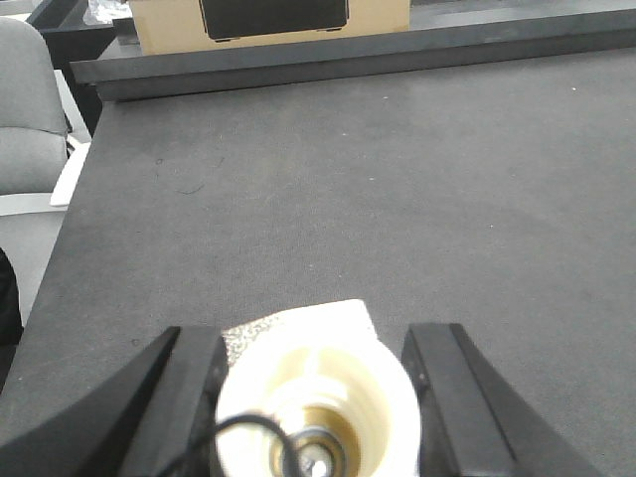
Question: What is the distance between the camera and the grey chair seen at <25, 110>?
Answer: The grey chair seen at <25, 110> lies at roughly 38.7in from the camera.

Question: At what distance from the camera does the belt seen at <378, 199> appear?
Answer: The belt seen at <378, 199> lies at roughly 26.0in from the camera.

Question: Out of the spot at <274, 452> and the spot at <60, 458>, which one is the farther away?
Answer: In terms of distance to the camera, between the spot at <274, 452> and the spot at <60, 458> the larger belongs to the spot at <274, 452>.

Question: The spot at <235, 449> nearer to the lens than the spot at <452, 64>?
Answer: yes

